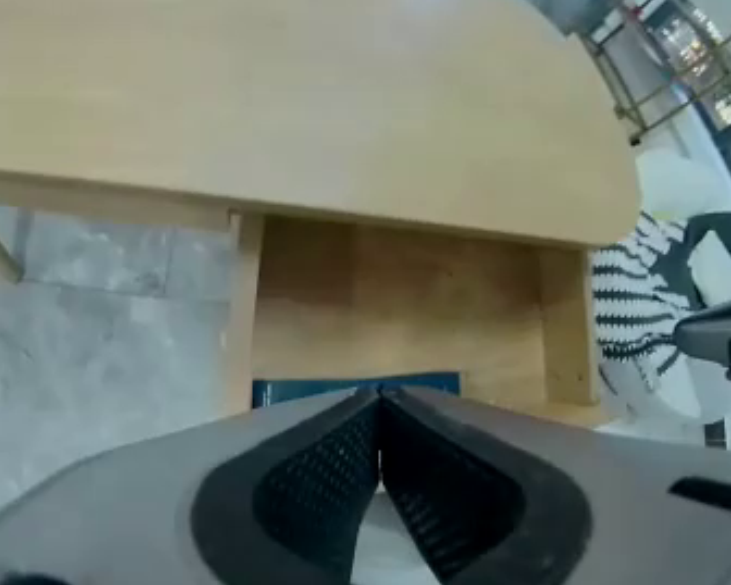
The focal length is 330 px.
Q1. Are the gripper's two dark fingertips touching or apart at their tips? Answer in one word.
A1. Touching

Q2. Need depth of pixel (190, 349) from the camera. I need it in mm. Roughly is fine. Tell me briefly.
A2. Relative to the camera, pixel (190, 349) sits at a depth of 528 mm.

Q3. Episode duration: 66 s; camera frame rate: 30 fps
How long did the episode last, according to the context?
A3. 66 s

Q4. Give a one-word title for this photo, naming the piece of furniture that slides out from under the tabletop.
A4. Drawer

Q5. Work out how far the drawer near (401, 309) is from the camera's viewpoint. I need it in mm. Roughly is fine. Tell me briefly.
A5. Seen from the camera, the drawer near (401, 309) lies at a depth of 302 mm.

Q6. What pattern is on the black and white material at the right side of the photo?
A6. Black and white stripes

